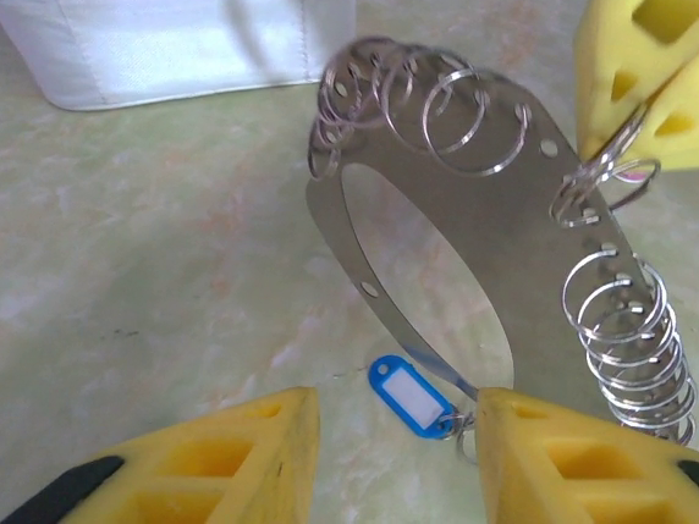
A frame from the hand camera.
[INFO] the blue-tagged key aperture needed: 2 cm.
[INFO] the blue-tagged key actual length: 5 cm.
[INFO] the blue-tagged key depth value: 24 cm.
